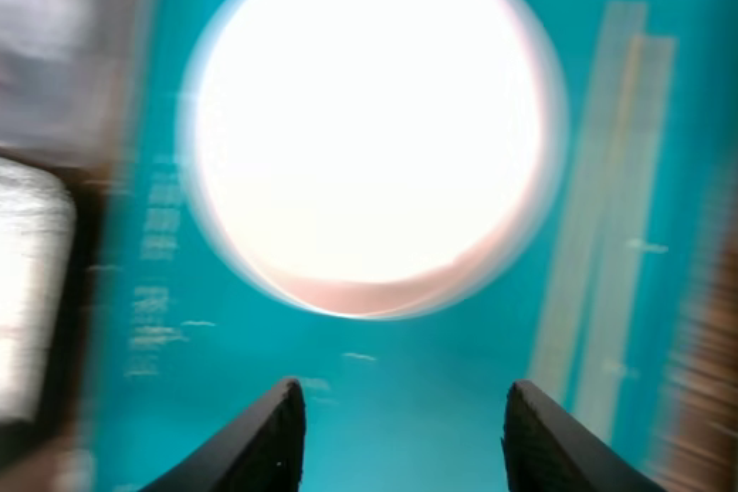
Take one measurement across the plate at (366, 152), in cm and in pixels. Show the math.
Physical size ≈ 20.3 cm
Opposite edges: (186, 150), (555, 150)
Apparent size = 555 − 186 = 369 px
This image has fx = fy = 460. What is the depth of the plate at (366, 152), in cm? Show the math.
Depth = focal length × physical size / apparent size = 460 × 20.3 / 369 = 25.3 cm
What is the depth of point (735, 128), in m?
0.207
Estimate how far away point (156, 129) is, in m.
0.270
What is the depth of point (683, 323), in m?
0.218
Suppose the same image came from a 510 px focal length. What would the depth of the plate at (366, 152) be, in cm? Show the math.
Depth = focal length × physical size / apparent size = 510 × 20.3 / 369 = 28.1 cm
